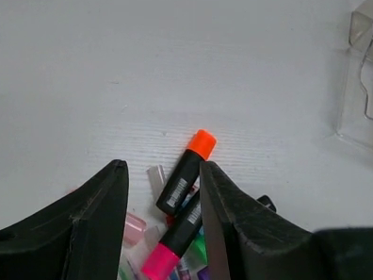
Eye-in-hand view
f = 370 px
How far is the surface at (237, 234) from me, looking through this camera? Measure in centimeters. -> About 7.5 centimeters.
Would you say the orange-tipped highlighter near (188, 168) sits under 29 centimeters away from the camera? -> No.
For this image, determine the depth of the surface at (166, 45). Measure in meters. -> About 0.460 meters.
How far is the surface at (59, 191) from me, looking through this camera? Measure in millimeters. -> About 369 millimeters.
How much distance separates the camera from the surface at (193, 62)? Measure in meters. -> About 0.464 meters.
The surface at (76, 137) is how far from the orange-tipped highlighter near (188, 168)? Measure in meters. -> About 0.124 meters.
